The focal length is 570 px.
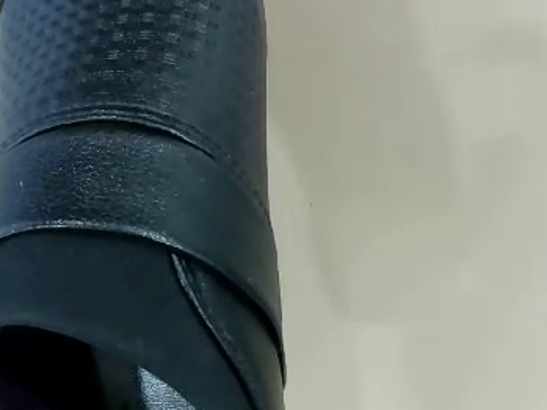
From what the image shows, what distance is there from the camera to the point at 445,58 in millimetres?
343

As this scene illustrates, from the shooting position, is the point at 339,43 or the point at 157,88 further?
the point at 339,43

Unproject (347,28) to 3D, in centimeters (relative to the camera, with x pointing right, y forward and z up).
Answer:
(4.6, 35.2, 11.3)

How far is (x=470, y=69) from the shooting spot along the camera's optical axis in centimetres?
34.1

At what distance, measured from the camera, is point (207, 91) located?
0.358 ft

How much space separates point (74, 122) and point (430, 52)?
29.3 cm

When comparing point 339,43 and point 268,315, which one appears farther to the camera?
point 339,43

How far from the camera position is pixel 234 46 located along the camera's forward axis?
11.8cm

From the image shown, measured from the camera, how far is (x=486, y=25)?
33.4 cm

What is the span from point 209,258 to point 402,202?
0.955 ft

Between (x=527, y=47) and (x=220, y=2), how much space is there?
0.280 metres

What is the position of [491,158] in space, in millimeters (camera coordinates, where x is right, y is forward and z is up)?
(139, 349, 32)

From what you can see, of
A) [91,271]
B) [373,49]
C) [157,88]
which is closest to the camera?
[91,271]

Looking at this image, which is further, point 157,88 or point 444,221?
point 444,221

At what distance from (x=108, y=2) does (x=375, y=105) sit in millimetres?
269

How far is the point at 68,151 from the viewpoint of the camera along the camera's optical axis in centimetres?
9.4

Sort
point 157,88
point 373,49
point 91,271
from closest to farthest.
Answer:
1. point 91,271
2. point 157,88
3. point 373,49

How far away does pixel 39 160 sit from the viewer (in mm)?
94

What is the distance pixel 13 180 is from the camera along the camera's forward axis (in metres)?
0.092

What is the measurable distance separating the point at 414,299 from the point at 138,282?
1.047ft

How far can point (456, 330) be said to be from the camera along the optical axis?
37.5 cm

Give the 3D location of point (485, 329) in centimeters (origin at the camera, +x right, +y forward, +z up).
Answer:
(14.7, 37.1, -8.4)
